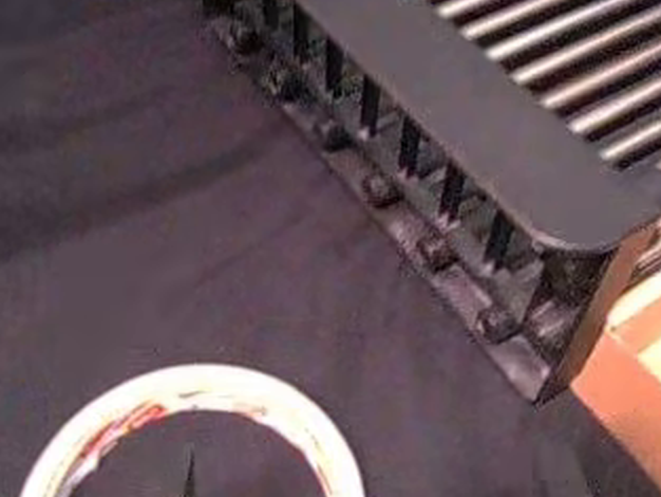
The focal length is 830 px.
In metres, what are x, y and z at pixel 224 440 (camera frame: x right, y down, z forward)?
(-0.031, 0.056, 0.244)

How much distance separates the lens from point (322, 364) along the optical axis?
0.261 meters

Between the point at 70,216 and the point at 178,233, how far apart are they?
4.0cm

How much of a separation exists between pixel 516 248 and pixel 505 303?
1.16 inches

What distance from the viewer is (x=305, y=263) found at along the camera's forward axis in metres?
0.284

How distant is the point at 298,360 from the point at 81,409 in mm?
67

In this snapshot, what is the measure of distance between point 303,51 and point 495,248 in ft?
0.385

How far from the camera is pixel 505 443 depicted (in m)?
0.245

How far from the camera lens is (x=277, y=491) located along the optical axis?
23.6 cm

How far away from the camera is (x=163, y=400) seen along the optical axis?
9.69 inches

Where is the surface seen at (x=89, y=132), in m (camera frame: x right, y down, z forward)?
(-0.093, -0.045, 0.321)

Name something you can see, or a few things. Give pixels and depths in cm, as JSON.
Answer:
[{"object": "black slatted basket", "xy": [436, 83], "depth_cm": 21.2}, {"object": "wide flat white tape roll", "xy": [227, 390], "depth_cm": 24.7}]

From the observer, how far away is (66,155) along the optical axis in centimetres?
31.3

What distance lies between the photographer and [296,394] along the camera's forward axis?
0.243 meters

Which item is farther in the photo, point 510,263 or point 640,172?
point 510,263

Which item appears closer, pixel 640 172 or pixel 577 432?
pixel 640 172

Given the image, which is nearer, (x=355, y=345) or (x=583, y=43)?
(x=355, y=345)

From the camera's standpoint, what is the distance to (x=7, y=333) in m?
0.266
